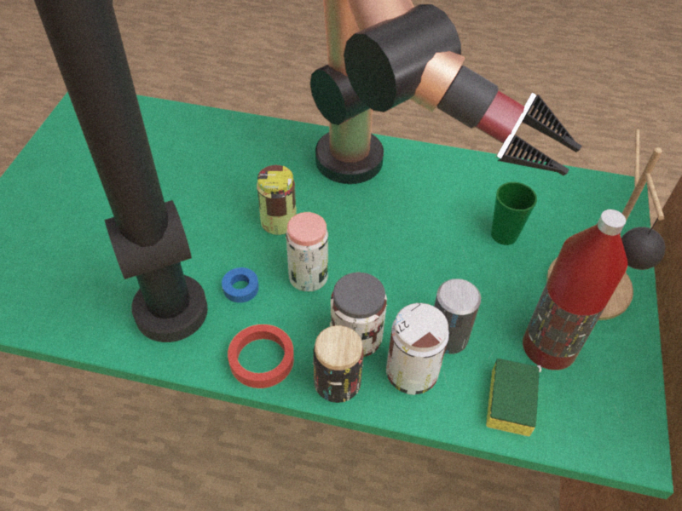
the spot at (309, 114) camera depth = 2.761 meters
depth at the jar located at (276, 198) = 1.151 meters
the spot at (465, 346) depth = 1.074 meters
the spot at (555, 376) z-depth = 1.057 meters
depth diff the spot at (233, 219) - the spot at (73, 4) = 0.635 meters
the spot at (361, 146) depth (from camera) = 1.282 meters
